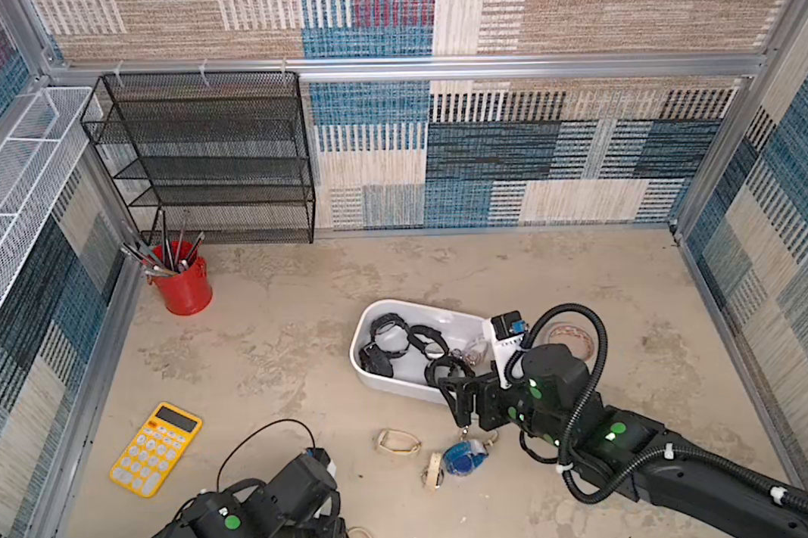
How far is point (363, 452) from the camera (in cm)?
91.9
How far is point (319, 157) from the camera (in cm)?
112.5
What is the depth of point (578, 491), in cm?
60.6
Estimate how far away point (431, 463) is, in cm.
86.6
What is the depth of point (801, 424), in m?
0.934
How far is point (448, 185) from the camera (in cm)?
119.0
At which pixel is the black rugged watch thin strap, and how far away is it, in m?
(390, 333), 1.069 m
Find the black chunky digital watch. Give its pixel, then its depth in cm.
(373, 360), 96.2 cm
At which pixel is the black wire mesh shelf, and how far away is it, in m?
(213, 156), 1.121 m
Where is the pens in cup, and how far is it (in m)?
(163, 260), 1.067 m
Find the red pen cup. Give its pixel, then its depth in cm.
(188, 292), 110.3 cm
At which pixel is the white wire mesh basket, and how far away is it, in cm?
(52, 133), 91.6 cm
